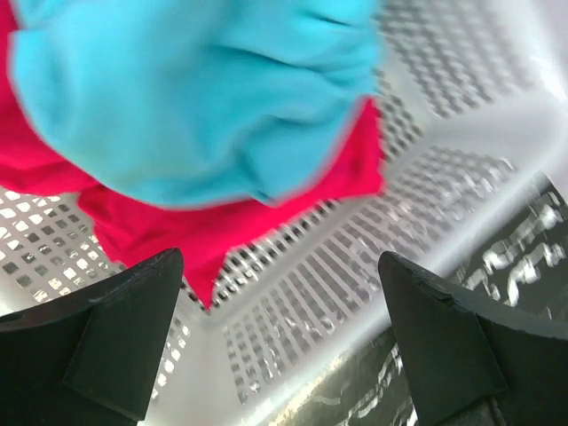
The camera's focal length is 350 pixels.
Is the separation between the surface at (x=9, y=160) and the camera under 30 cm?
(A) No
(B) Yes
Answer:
B
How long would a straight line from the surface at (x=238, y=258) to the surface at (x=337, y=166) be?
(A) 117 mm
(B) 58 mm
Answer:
A
